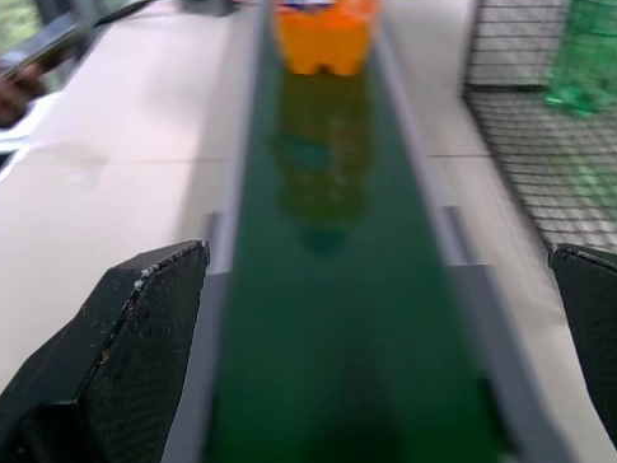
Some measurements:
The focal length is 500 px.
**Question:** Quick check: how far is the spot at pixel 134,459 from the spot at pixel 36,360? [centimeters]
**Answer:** roughly 1.8 centimeters

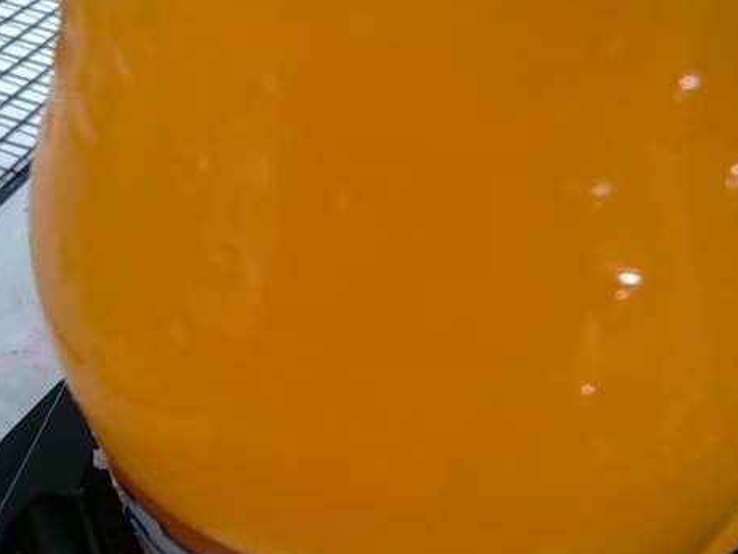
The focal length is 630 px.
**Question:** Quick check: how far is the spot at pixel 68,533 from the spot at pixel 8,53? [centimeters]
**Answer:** roughly 24.9 centimeters

